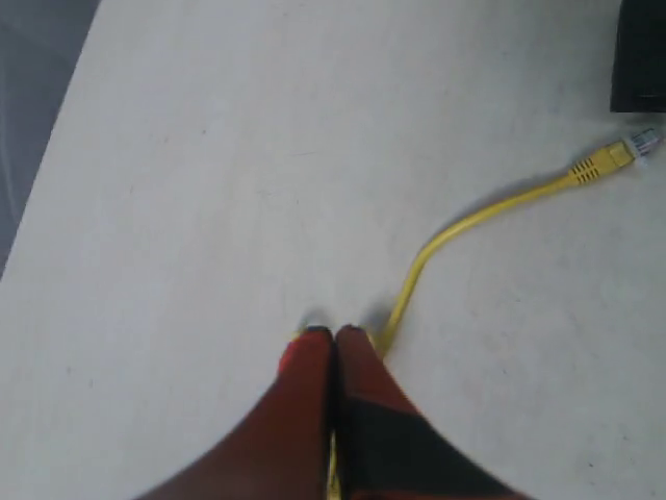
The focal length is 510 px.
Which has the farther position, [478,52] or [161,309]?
[161,309]

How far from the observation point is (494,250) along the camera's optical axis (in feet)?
0.836

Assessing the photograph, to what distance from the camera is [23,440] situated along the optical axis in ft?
1.064

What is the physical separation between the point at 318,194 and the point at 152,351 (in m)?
0.136

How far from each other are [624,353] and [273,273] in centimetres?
17.5

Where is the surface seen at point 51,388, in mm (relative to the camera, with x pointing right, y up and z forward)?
(-176, -101, 325)

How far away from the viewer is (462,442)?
0.781ft

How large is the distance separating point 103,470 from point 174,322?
9.3 centimetres

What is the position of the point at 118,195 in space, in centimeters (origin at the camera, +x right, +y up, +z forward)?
(-14.1, 2.1, 34.1)

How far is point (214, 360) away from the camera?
29.0 cm

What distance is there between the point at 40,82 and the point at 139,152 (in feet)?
0.713

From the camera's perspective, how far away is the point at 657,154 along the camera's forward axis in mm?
239

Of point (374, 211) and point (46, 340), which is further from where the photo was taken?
point (46, 340)

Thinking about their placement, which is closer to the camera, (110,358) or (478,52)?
(478,52)

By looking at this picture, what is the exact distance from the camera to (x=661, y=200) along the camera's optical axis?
0.233 m

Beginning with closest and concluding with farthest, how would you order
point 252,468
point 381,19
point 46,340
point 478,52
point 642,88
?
point 252,468 < point 642,88 < point 478,52 < point 381,19 < point 46,340

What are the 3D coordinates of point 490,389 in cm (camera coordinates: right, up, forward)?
(7.4, -7.5, 23.9)

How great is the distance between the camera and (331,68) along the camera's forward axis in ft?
1.012

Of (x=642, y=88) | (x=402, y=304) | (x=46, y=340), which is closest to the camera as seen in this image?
(x=642, y=88)

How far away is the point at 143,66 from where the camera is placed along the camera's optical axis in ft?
1.184

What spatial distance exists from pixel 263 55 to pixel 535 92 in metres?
0.166

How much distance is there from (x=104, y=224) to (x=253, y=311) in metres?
0.127

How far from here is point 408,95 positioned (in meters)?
0.288
